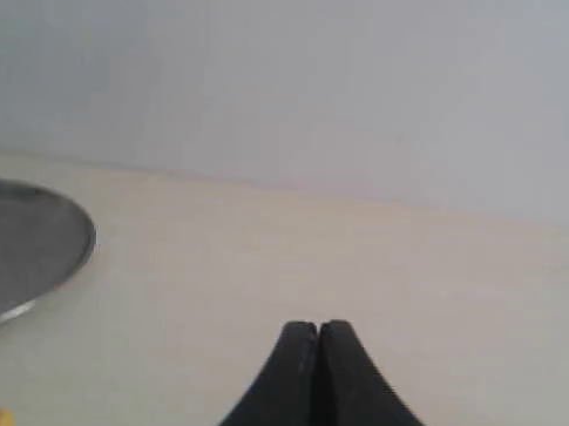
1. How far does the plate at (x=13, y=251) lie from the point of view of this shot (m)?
0.532m from the camera.
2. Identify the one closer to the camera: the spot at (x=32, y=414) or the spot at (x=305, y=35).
Closer: the spot at (x=32, y=414)
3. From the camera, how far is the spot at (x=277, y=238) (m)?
Roughly 0.578m from the viewpoint.
